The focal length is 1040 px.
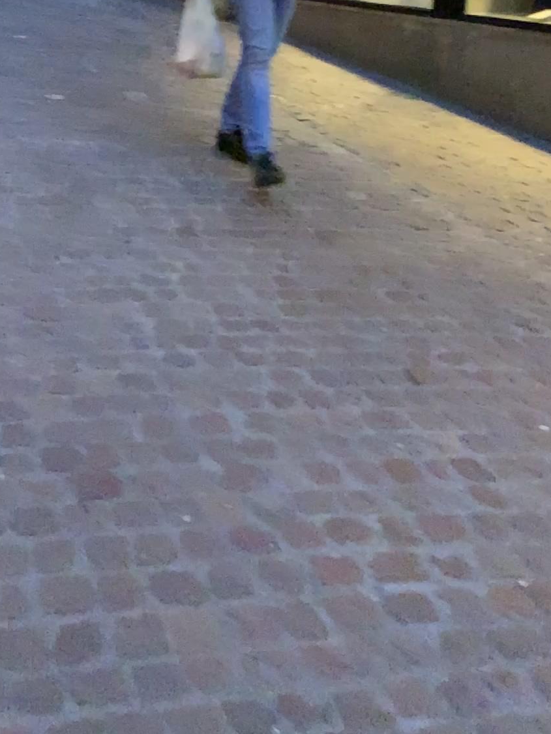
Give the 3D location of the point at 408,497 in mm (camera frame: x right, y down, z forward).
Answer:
(285, 279, 2273)

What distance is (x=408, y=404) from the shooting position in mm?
2677

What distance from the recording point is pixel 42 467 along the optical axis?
85.0 inches

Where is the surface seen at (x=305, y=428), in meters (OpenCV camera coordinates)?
(0.07, 0.14, 2.47)

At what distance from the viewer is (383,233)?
12.5 feet

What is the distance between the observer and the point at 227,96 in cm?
396

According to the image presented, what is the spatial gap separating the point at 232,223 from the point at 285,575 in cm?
195

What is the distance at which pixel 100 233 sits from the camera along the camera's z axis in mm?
3428

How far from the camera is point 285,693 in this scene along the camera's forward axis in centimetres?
170

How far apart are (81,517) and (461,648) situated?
2.45 ft

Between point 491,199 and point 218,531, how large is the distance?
2.71 meters

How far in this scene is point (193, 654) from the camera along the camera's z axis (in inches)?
68.5

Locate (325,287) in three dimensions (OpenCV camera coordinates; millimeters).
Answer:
(159, -255, 3299)

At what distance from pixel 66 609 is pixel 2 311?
4.11ft

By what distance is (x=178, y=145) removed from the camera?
4.38 meters

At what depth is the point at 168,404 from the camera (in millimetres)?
2468
